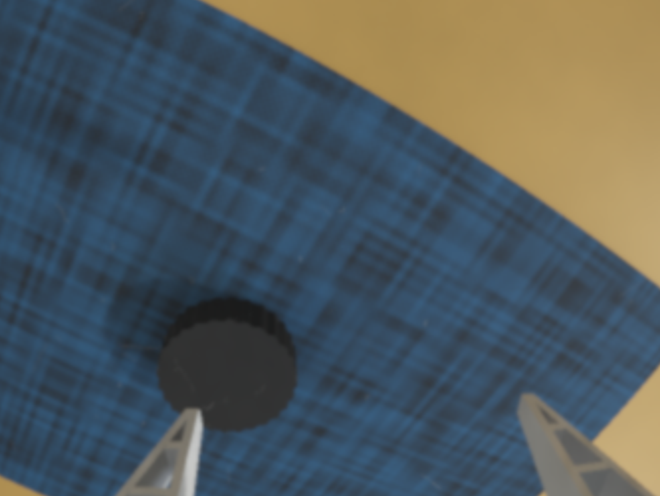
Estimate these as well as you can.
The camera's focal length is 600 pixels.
distance the cap at column 228, row 364 and pixel column 106, row 227
Reply in plain English.
Answer:
roughly 2.5 inches
Checking: how far is pixel column 106, row 227 from my camera right now? Reply in plain English.
Answer:
Roughly 7.7 inches from the viewpoint.
How far is the cap at column 228, row 364 from me, looking through this camera? Reply in plain English.
Answer:
I'd say 8.0 inches.
Depth order question: does pixel column 385, row 26 come after pixel column 526, row 473 going away from the camera?
Answer:
No
